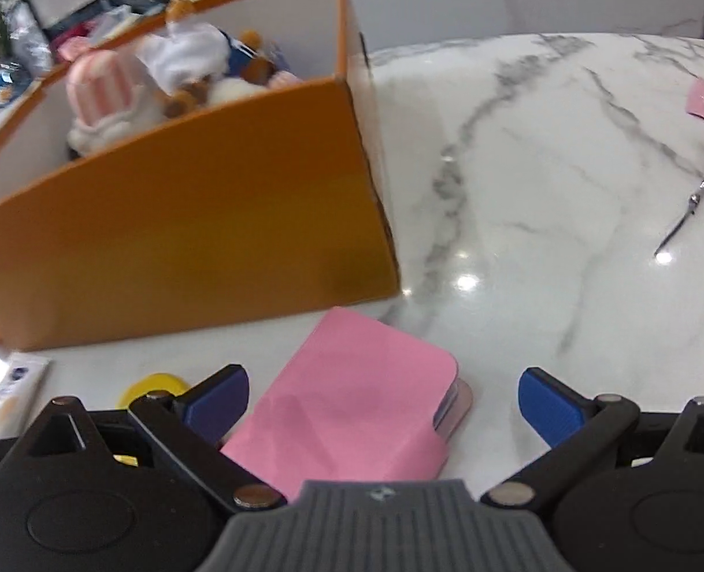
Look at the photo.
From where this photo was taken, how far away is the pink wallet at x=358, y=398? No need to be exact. 6in
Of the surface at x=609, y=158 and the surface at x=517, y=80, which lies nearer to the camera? The surface at x=609, y=158
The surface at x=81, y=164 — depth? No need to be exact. 5in
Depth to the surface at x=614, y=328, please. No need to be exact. 7in
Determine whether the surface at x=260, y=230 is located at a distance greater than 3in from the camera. Yep
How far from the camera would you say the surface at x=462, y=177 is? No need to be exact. 10in
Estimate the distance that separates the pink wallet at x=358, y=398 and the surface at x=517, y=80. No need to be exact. 11in
